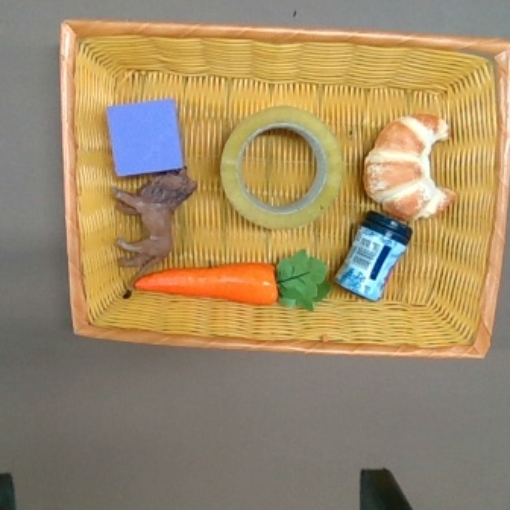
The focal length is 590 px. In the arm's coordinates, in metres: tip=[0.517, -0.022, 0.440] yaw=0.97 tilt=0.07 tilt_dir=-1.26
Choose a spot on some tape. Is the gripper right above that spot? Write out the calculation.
Tape: pixel (301, 211)
Spot straight below the gripper: (231, 252)
Gap right in the image: about 0.066 m
Gap up in the image: about 0.044 m
Image right, in the arm's axes = (cos(yaw), sin(yaw)) = (cos(0.97), sin(0.97)) = (0.565, 0.825)
Image up, in the arm's axes = (-sin(yaw), cos(yaw)) = (-0.825, 0.565)
Move = gap right * image right + gap up * image up = 0.066 * (0.565, 0.825) + 0.044 * (-0.825, 0.565) = (0.001, 0.079) m
Target = tip + move = (0.517, -0.022) + (0.001, 0.079) = (0.518, 0.057) m
Length of the move = sqrt(0.001^2 + 0.079^2) = 0.079 m
Lined up (within 0.02 m)? 0.079 >= 0.02, so no
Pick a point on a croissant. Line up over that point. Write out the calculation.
Croissant: pixel (398, 181)
Spot straight below the gripper: (231, 252)
Gap right in the image: about 0.155 m
Gap up in the image: about 0.071 m
Image right, in the arm's axes = (cos(yaw), sin(yaw)) = (cos(0.97), sin(0.97)) = (0.565, 0.825)
Image up, in the arm's axes = (-sin(yaw), cos(yaw)) = (-0.825, 0.565)
Move = gap right * image right + gap up * image up = 0.155 * (0.565, 0.825) + 0.071 * (-0.825, 0.565) = (0.029, 0.168) m
Target = tip + move = (0.517, -0.022) + (0.029, 0.168) = (0.546, 0.146) m
Length of the move = sqrt(0.029^2 + 0.168^2) = 0.170 m
Lined up to begin with (within 0.02 m)? 0.170 >= 0.02, so no
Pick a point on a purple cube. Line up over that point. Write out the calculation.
Purple cube: pixel (144, 135)
Spot straight below the gripper: (231, 252)
Gap right in the image: about -0.073 m
Gap up in the image: about 0.114 m
Image right, in the arm's axes = (cos(yaw), sin(yaw)) = (cos(0.97), sin(0.97)) = (0.565, 0.825)
Image up, in the arm's axes = (-sin(yaw), cos(yaw)) = (-0.825, 0.565)
Move = gap right * image right + gap up * image up = -0.073 * (0.565, 0.825) + 0.114 * (-0.825, 0.565) = (-0.135, 0.004) m
Target = tip + move = (0.517, -0.022) + (-0.135, 0.004) = (0.382, -0.018) m
Length of the move = sqrt((-0.135)^2 + 0.004^2) = 0.135 m
Lined up to begin with (within 0.02 m)? 0.135 >= 0.02, so no
